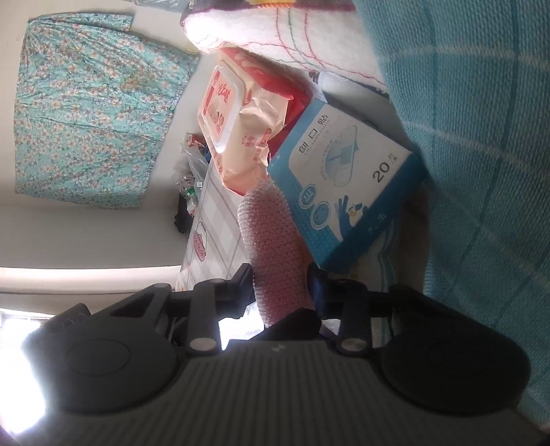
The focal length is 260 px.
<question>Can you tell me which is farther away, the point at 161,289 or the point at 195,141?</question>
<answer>the point at 195,141</answer>
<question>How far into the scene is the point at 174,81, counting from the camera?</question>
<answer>1.45 m</answer>
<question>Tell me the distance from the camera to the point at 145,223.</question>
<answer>1.96 m</answer>
